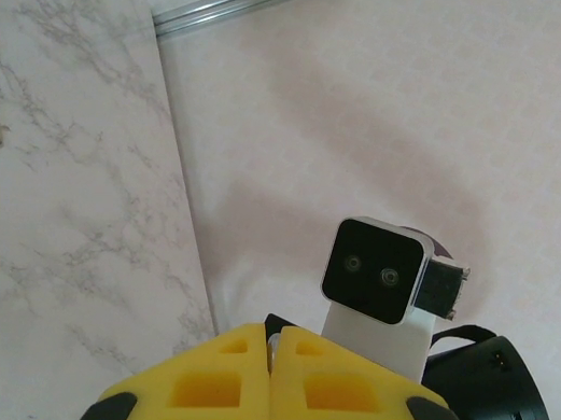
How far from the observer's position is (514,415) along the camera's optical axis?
0.727 ft

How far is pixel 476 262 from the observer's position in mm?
704

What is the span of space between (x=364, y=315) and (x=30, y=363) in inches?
9.01

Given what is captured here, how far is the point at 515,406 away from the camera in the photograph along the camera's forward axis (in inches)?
8.74

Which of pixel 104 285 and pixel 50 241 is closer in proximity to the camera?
pixel 50 241

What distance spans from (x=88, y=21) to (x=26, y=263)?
34.2 centimetres

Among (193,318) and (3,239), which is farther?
(193,318)

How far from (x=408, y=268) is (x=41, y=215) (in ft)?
0.925

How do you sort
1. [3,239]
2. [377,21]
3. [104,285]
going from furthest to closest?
[377,21] → [104,285] → [3,239]

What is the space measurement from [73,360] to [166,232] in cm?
27.6

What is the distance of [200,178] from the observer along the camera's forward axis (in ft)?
2.556

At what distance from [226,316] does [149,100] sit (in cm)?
38.3

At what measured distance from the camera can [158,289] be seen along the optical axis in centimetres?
50.8

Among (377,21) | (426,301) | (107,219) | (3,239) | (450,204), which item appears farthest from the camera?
(377,21)

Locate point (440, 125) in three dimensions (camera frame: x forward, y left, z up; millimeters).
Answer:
(739, -277, 146)

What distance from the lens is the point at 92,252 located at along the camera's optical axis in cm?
38.2

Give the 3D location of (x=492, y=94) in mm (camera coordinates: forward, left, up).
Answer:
(737, -365, 199)

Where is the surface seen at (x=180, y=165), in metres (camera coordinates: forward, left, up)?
(0.721, 0.172, 0.076)

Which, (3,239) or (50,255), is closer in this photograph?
(3,239)

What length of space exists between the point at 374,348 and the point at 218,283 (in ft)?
1.903

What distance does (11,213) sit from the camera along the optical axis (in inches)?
11.46

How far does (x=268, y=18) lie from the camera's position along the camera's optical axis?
0.805 meters

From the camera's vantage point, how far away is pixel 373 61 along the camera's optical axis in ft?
2.521
